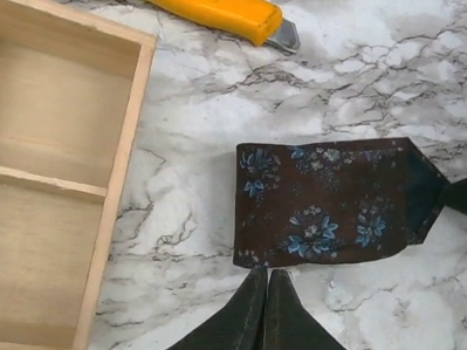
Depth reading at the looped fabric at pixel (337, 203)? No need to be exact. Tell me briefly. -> Roughly 0.24 m from the viewpoint.
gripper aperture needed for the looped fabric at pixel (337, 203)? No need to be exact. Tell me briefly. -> Approximately 0.07 m.
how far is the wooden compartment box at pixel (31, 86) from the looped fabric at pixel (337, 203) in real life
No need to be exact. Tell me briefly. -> Estimated: 0.18 m.
